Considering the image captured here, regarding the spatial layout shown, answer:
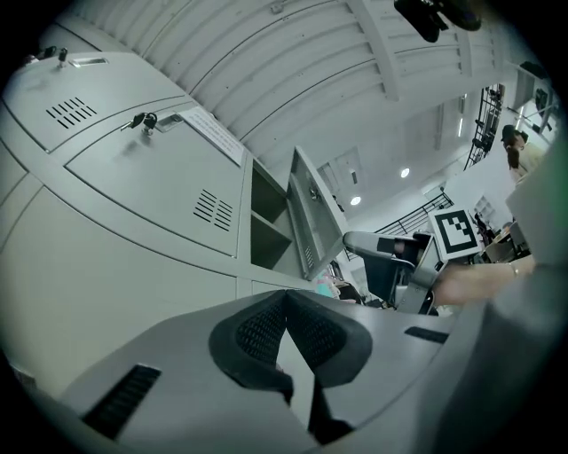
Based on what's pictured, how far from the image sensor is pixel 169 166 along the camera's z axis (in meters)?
0.16

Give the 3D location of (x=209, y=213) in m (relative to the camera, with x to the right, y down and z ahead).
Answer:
(-0.124, -0.019, 0.202)

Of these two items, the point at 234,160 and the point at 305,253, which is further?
the point at 305,253

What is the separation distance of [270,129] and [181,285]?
65.11 inches

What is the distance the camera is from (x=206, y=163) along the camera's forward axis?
0.24 metres

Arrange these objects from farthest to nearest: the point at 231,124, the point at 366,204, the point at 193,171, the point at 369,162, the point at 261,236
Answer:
1. the point at 366,204
2. the point at 369,162
3. the point at 231,124
4. the point at 261,236
5. the point at 193,171

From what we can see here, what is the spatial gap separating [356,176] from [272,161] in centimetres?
450.2

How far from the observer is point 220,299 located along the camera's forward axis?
151 mm

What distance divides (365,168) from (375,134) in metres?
3.80

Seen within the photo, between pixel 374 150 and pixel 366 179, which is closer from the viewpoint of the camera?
pixel 374 150

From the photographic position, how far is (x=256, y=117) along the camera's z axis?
118.4 centimetres

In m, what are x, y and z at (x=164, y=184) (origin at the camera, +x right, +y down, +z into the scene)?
(-0.170, -0.057, 0.148)

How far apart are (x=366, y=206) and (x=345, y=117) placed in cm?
614.6

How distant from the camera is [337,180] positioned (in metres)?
5.17

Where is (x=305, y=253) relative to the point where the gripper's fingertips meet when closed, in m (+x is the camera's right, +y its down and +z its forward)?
(0.064, 0.044, 0.345)

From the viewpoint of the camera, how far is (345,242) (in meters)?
0.20

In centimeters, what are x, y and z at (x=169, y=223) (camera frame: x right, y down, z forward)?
(-14.5, -0.3, 13.7)

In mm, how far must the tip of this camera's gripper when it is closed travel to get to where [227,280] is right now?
114

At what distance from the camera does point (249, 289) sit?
7.88 inches

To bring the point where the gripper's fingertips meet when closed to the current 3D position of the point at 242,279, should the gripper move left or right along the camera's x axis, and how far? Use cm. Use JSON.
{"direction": "left", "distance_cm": 7.5}

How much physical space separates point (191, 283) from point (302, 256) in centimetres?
37.7

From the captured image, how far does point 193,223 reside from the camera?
0.556 feet

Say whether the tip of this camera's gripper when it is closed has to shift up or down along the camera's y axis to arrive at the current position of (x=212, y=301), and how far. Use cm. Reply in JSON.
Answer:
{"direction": "down", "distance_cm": 4.1}

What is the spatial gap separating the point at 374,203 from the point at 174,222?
7.71 metres

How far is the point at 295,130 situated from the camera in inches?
53.67

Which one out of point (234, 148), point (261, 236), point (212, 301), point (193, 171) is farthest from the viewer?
point (261, 236)

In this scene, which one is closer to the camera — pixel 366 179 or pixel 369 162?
pixel 369 162
